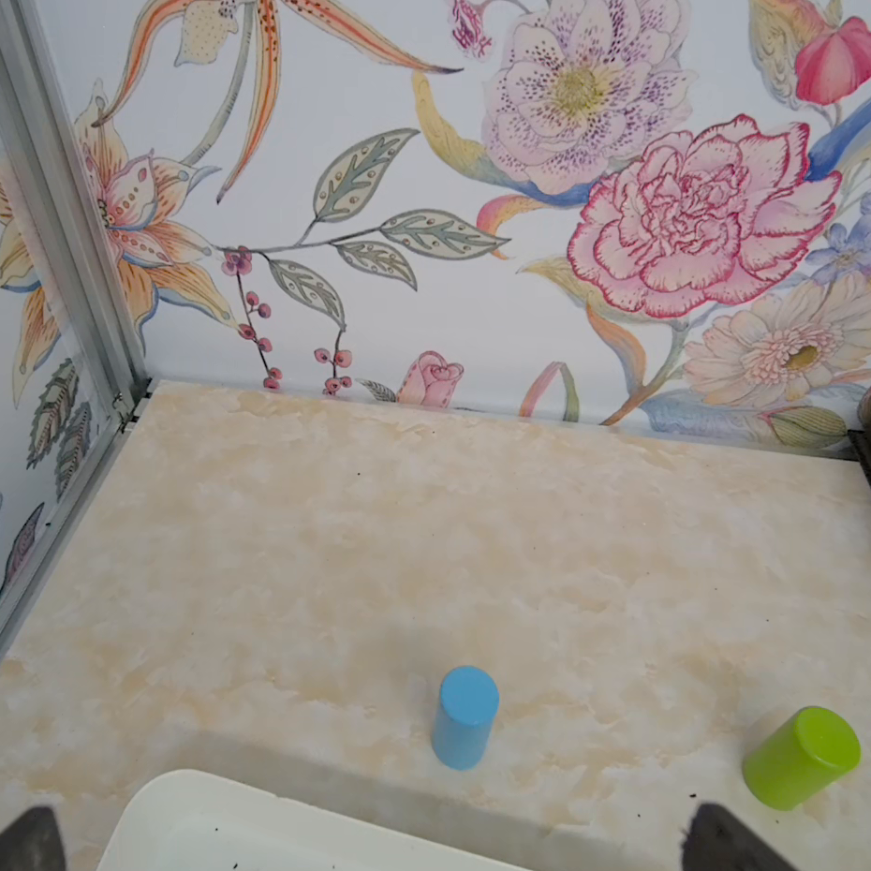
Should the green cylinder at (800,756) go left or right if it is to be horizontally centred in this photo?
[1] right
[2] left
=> [2] left
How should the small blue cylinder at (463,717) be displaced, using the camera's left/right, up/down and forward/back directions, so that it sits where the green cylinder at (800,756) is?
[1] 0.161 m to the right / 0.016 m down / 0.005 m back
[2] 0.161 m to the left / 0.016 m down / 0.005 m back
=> [1] 0.161 m to the right / 0.016 m down / 0.005 m back
